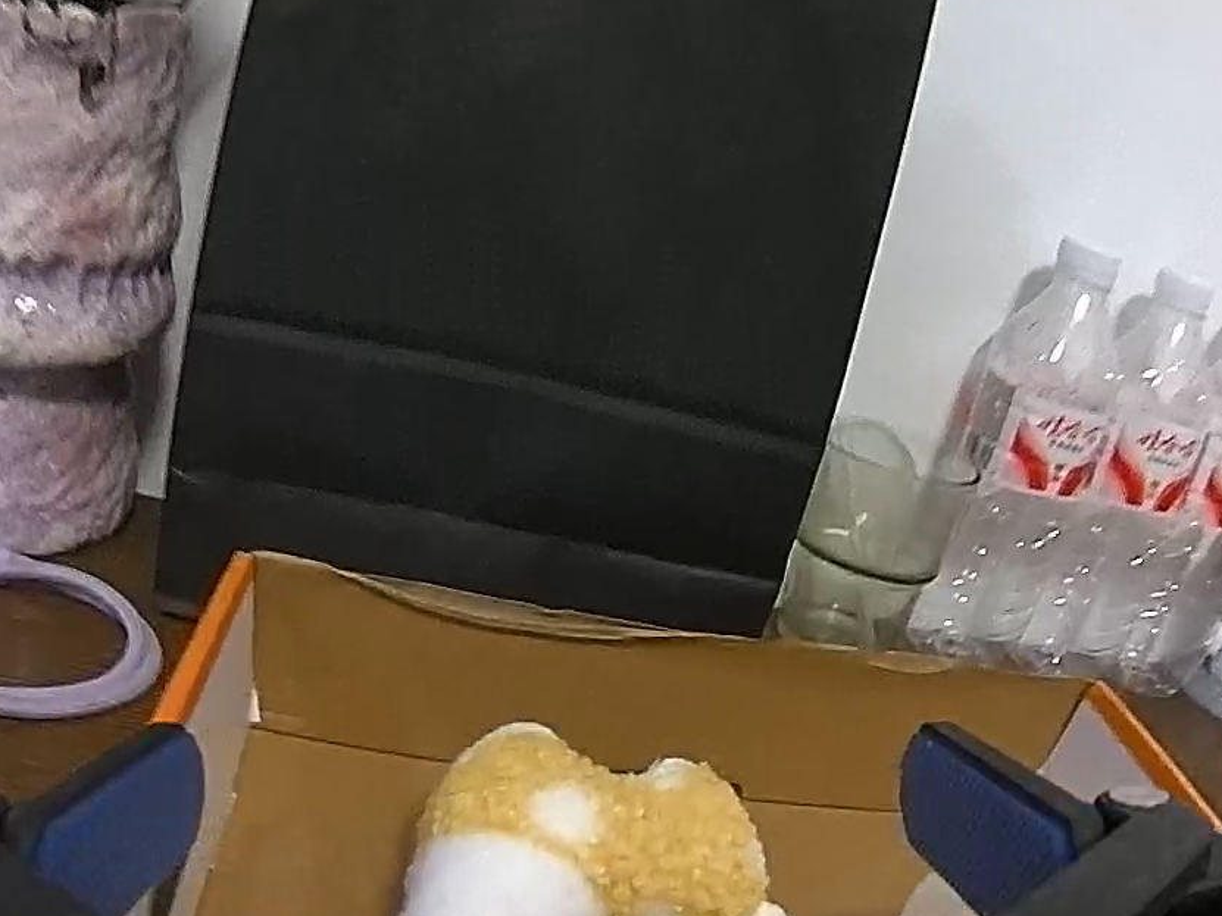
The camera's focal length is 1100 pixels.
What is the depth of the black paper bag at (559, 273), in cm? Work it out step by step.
Real size ≈ 24.7 cm
Edge pixels: (210, 198), (850, 336)
Size in pixels = √((850 − 210)² + (336 − 198)²) = 655 px
Depth = focal length × real size / size in pixels = 1100 × 24.7 / 655 = 41.5 cm
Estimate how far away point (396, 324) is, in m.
0.412
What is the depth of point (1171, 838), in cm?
8.3
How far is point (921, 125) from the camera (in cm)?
49.5
